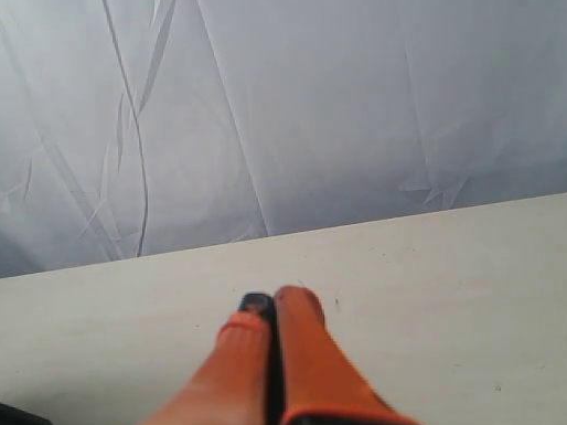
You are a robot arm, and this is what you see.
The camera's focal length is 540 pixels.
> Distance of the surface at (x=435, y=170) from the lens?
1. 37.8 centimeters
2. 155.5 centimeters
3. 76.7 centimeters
3
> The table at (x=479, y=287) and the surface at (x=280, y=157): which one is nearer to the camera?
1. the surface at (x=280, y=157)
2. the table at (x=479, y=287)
2
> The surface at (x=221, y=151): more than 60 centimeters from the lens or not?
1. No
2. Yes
2
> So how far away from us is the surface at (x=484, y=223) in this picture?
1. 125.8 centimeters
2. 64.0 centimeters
2
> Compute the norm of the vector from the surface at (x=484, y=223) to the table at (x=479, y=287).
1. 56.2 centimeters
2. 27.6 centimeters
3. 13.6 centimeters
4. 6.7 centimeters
3
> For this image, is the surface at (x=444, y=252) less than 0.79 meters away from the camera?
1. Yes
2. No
1
